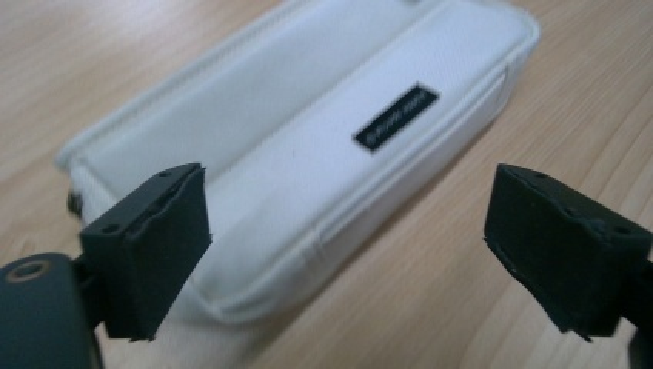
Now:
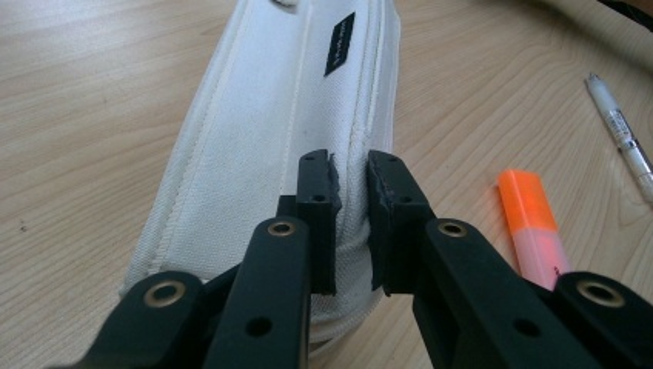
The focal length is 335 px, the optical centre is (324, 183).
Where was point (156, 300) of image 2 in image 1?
on the gripper
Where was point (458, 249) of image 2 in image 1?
on the gripper
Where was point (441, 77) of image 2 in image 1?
[594, 78]
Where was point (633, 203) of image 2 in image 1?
out of view
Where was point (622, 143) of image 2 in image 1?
out of view
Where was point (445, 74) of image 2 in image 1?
[599, 71]
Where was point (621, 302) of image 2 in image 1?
on the gripper
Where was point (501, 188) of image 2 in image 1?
out of view
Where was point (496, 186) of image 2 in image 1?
out of view
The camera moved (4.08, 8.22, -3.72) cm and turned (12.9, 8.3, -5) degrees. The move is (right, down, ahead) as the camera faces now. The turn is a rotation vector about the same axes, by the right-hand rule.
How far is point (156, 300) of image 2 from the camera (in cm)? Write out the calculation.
Same point in image 1: it moves with the camera, so can't triangulate
Estimated depth ≈ 5.9 cm
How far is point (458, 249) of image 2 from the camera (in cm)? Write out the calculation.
Same point in image 1: it moves with the camera, so can't triangulate
Estimated depth ≈ 6.8 cm
